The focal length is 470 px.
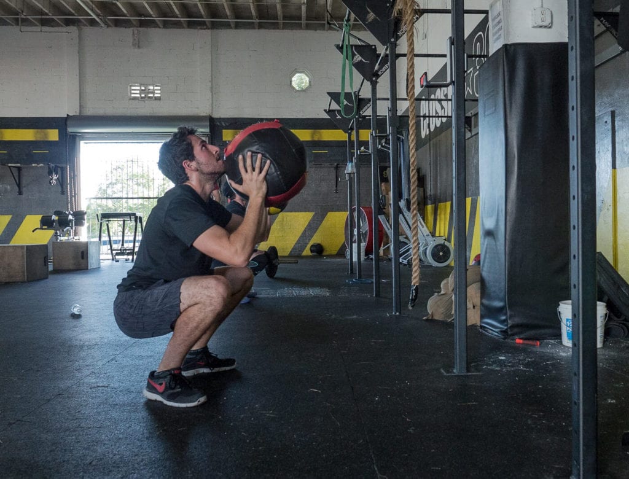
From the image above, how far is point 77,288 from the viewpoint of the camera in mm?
4789

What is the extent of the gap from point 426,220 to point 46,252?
5366 mm

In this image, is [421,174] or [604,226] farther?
[421,174]

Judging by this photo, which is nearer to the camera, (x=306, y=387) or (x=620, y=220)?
(x=306, y=387)

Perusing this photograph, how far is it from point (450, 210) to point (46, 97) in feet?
24.8

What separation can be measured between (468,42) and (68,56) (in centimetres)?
725

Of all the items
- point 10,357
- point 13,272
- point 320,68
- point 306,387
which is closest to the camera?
point 306,387

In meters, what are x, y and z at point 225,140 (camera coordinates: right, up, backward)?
(-1.67, 1.85, -8.80)

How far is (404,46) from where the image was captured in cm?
754

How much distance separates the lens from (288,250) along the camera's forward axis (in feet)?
29.8

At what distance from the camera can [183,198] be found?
169cm

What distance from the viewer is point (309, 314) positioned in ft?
10.5

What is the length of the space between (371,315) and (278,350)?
99 centimetres

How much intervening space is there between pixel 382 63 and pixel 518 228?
5.17 feet

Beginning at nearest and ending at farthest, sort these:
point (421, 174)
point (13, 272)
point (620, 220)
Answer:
point (620, 220) < point (13, 272) < point (421, 174)

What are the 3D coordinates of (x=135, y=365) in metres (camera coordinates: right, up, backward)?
(-0.80, -0.56, -2.11)

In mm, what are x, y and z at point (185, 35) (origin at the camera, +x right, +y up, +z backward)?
(-2429, 3838, -8836)

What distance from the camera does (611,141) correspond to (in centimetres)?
276

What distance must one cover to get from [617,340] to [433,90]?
16.2ft

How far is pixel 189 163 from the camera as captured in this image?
1808 millimetres

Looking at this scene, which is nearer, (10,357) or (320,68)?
(10,357)

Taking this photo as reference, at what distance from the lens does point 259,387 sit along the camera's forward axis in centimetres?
177

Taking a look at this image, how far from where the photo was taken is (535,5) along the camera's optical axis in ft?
7.88
